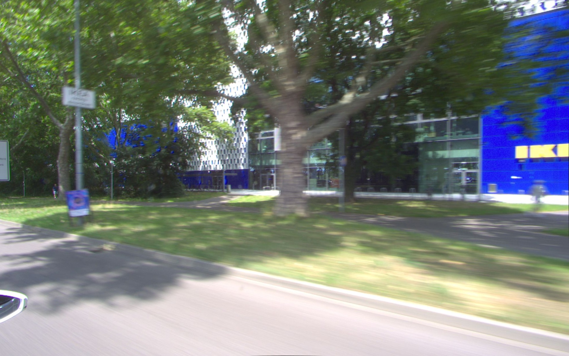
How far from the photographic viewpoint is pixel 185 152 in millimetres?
32253

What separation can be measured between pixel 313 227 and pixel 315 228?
5.6 inches

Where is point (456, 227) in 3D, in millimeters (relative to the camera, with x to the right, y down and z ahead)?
(6182, 1521, 10461)

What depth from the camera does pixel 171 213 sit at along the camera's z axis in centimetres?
1309

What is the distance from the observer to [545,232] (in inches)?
360

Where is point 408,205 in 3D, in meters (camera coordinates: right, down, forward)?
(8.32, 1.44, 19.51)

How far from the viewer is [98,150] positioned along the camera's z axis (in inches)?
1622

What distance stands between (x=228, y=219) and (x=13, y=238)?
20.4ft

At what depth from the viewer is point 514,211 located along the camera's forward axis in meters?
15.3

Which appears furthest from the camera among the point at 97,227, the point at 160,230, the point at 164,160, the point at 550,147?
the point at 164,160

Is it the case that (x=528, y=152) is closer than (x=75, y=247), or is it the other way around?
(x=75, y=247)

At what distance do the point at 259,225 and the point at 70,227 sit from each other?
619 cm

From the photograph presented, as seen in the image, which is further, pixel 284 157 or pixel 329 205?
pixel 329 205

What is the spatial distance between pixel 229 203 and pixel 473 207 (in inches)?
655

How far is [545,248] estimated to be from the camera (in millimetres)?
6919

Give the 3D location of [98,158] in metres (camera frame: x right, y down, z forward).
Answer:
(-32.65, -4.14, 50.96)

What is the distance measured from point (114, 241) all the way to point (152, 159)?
82.4 feet

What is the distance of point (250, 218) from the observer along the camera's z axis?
10.8 m

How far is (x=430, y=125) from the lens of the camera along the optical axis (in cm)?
2989

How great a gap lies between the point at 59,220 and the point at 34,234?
1.61m

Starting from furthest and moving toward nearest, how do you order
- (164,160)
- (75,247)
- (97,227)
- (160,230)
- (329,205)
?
(164,160) → (329,205) → (97,227) → (160,230) → (75,247)

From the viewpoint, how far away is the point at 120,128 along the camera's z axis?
39.1m

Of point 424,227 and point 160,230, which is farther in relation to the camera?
point 424,227
